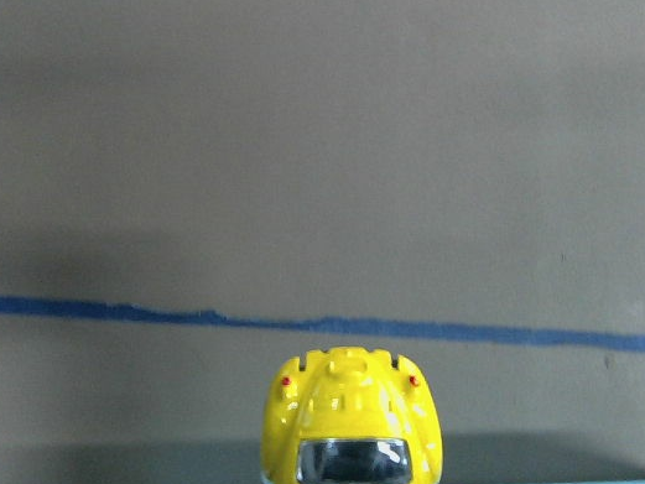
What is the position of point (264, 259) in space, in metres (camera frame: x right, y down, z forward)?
(-0.032, 0.010, 0.315)

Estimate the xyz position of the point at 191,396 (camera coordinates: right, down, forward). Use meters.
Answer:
(-0.072, 0.085, 0.313)

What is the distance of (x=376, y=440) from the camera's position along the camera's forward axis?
0.141 meters

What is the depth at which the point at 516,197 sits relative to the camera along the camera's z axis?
0.320 m

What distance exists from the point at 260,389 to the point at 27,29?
238 mm

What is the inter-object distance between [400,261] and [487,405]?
92mm

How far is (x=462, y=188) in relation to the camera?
31.9cm

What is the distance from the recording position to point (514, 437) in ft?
1.049

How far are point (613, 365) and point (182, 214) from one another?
25.1cm

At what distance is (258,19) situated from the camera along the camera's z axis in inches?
12.42

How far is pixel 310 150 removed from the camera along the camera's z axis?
316mm

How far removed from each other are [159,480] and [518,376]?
0.205 metres

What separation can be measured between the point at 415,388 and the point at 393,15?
233 mm

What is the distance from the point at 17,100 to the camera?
310 millimetres

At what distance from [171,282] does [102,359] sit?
0.186 ft

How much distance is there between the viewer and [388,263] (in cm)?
31.7

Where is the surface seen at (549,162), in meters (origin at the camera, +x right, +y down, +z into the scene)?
(0.125, -0.044, 0.321)

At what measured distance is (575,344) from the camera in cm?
32.1
